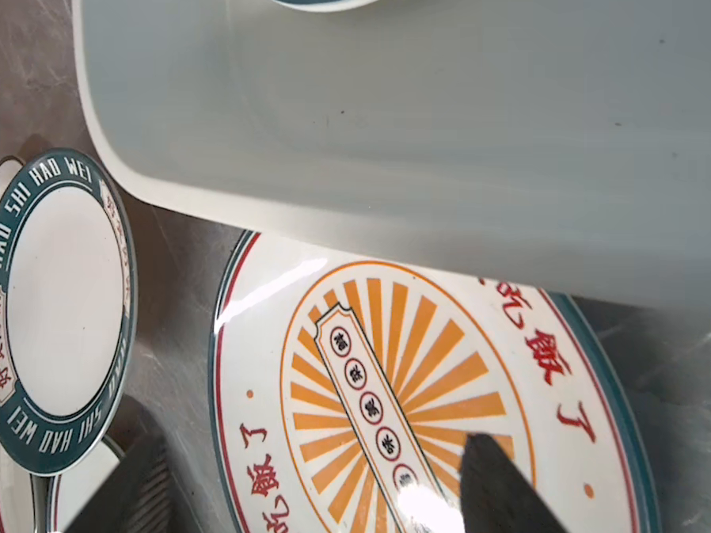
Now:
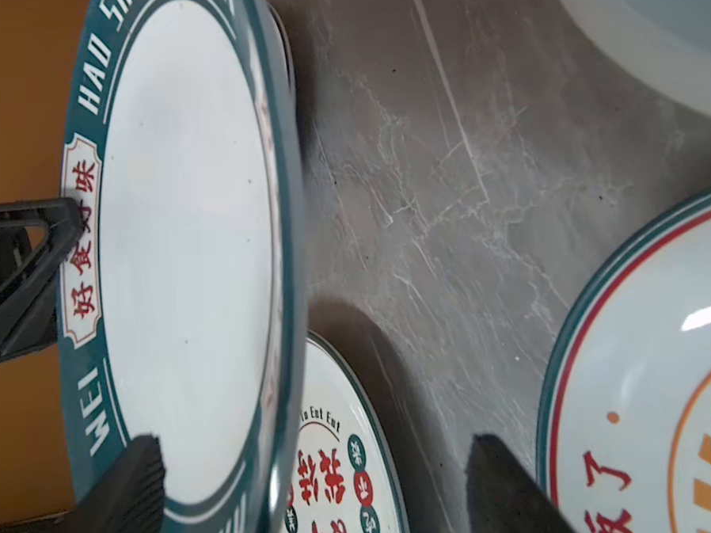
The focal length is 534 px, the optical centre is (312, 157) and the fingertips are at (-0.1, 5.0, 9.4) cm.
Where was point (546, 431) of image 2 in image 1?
[216, 421]
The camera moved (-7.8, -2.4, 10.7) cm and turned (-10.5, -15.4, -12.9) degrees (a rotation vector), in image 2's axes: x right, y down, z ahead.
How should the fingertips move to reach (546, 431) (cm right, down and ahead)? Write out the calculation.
In image 1: (216, 421)
Lens distortion: small
Without the rotation = (216, 421) rotated by (10.5, 15.4, 12.9) degrees = (320, 294)
Parallax in x = 320 - 546 = -226 px
Pixels from centre = 320 - 312 = 8 px
Depth = (focal length * move right - pixels from centre * move ahead) / parallax = (534 * (-7.8) - 8 * 10.7) / (-226) = (-4165.2 - 85.6) / (-226) = -4250.8 / (-226) = 18.8 cm
Right of the camera: about 8.3 cm
Down from the camera: about 9.0 cm
From the fingertips = (right, down, depth) - fingertips = (8.3, 9.0, 18.8) - (-0.1, 5.0, 9.4) = (8.4, 4.0, 9.4) cm
Between the fingers? no
